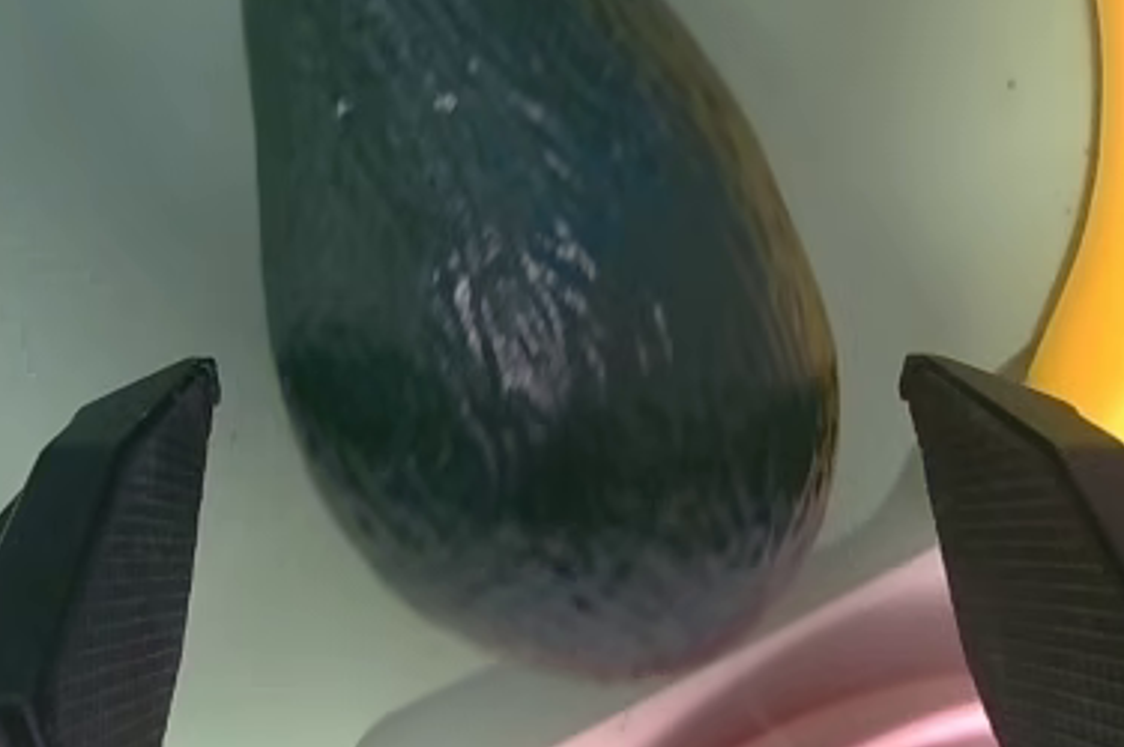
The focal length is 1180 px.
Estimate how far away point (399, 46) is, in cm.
11.2
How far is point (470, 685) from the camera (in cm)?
17.0
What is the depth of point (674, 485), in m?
0.111
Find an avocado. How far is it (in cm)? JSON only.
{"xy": [539, 240], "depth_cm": 10.8}
